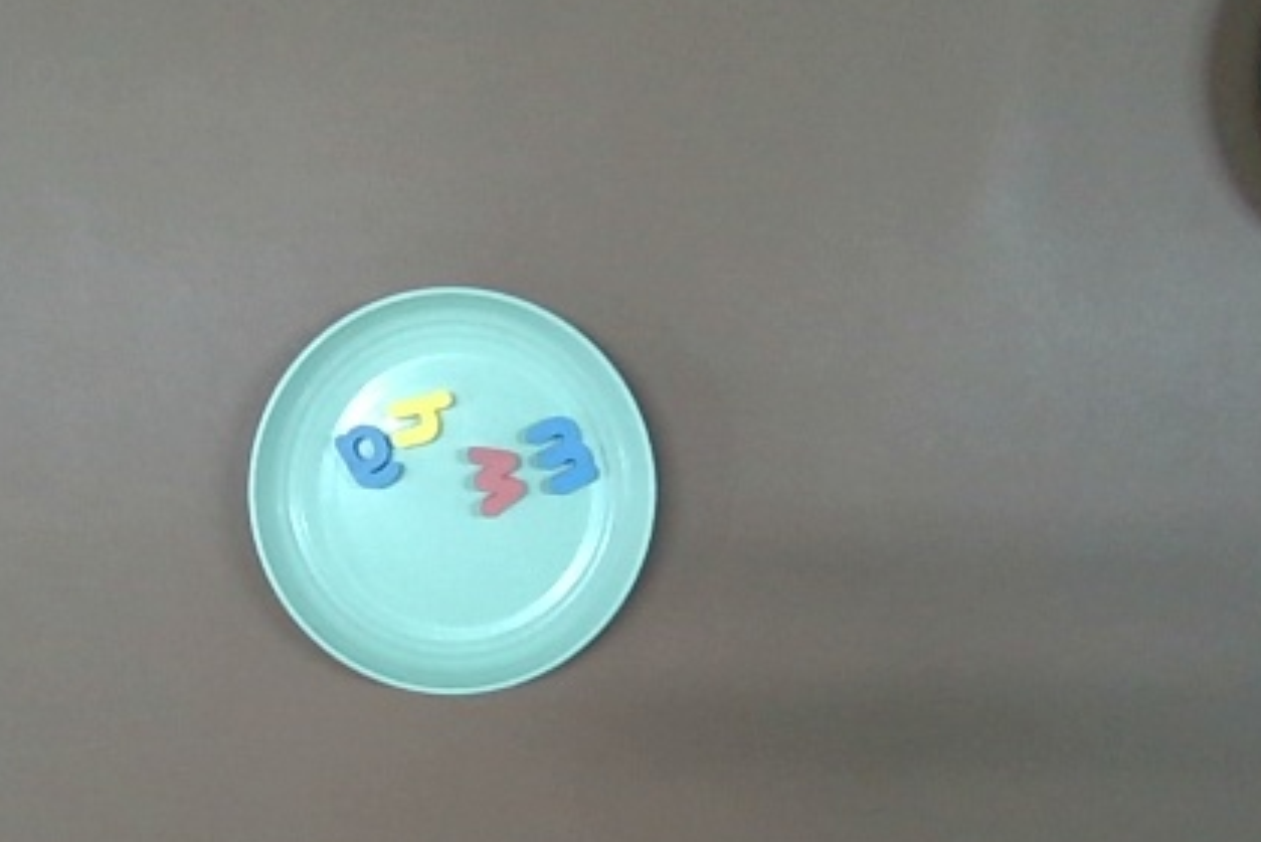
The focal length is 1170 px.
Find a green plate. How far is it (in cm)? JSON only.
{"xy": [444, 580], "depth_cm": 59.5}
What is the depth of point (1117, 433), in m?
0.588
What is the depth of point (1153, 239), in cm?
57.8
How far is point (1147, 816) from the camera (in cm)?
61.0
